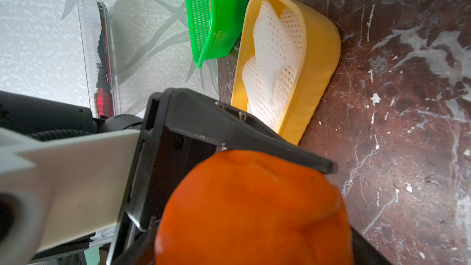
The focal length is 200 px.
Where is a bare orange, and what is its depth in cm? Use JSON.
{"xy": [254, 215], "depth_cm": 6.1}
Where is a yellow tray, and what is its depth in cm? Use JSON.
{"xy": [318, 69], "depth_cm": 21.4}
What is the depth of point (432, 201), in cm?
16.4
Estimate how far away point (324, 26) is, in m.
0.208
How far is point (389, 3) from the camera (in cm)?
18.0
